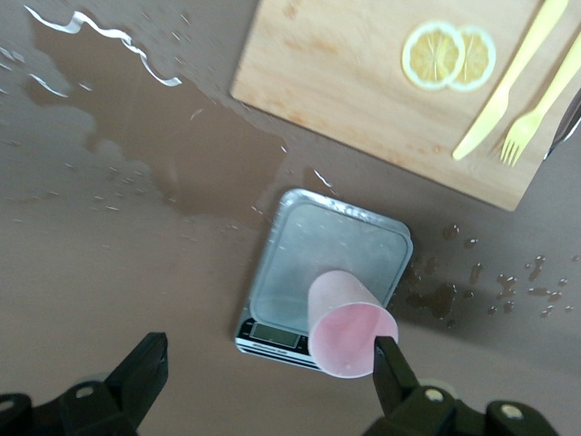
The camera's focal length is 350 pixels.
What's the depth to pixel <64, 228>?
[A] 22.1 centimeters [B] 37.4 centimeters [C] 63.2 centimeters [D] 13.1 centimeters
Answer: B
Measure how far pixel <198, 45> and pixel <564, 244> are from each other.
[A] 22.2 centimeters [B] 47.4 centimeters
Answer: B
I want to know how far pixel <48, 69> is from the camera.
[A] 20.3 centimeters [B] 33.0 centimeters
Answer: B
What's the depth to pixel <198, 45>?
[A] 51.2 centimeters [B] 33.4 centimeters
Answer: B
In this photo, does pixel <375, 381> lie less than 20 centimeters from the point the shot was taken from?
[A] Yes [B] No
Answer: A
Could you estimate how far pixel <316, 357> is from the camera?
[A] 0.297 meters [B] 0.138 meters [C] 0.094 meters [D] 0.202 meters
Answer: A
